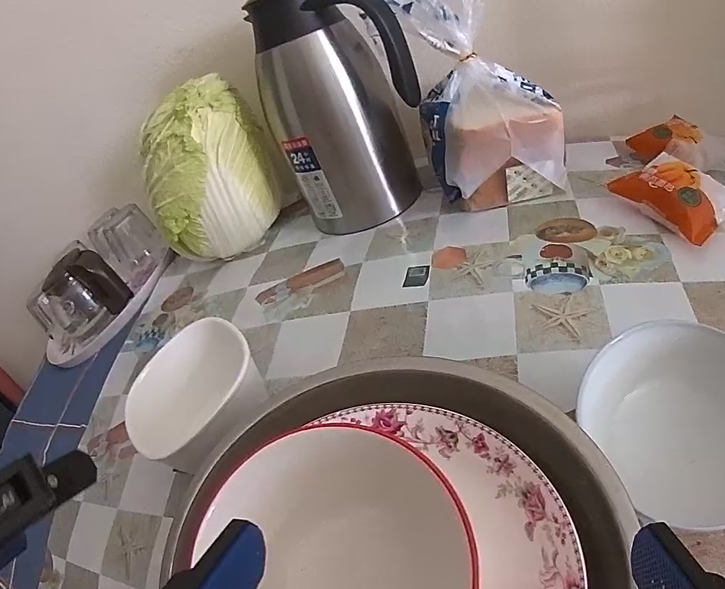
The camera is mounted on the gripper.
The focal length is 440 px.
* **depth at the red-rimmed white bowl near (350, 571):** 184 mm
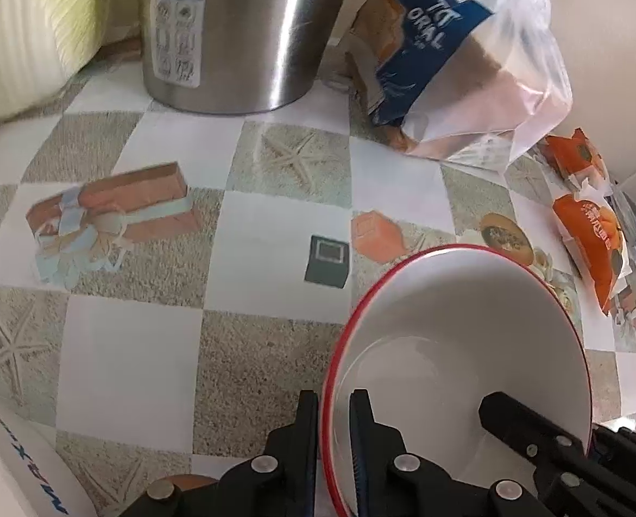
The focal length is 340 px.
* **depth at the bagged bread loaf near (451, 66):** 141 mm
